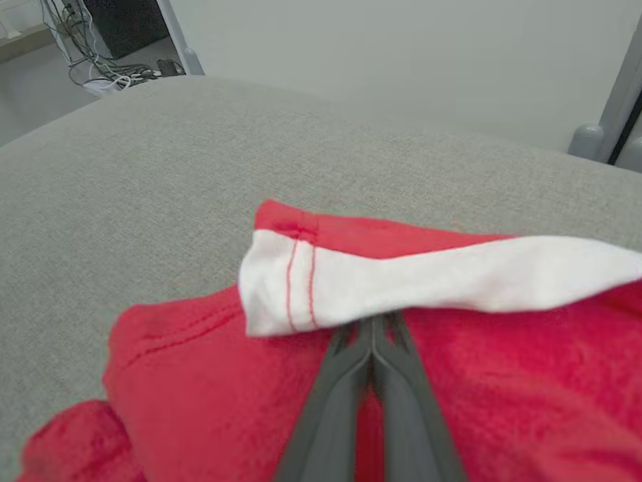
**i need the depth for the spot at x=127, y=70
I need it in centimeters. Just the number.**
158.3

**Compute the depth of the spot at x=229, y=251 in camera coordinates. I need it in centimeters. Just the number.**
20.0

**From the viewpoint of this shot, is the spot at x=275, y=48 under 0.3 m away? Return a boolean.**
False

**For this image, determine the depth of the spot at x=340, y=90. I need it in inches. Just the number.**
30.2

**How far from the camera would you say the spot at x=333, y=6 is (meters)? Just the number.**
0.657

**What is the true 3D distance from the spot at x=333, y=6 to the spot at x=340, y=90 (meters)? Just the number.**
0.151

